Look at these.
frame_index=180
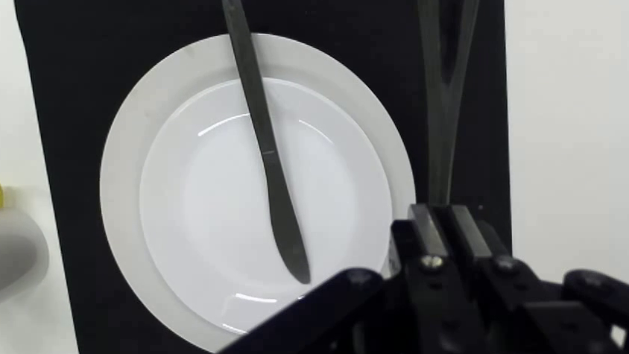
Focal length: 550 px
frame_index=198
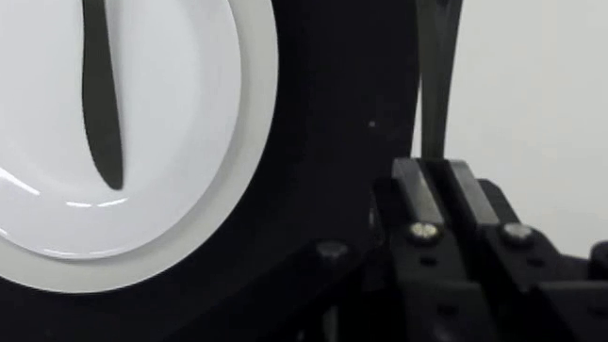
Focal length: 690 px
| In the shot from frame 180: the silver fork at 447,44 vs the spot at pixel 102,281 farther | spot at pixel 102,281 |
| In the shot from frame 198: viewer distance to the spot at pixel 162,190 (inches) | 13.9 |
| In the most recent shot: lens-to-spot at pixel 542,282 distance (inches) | 4.3 |
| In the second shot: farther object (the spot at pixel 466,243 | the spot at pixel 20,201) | spot at pixel 20,201 |
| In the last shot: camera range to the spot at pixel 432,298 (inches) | 4.1 |
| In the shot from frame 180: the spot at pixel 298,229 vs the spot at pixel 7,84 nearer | spot at pixel 298,229 |
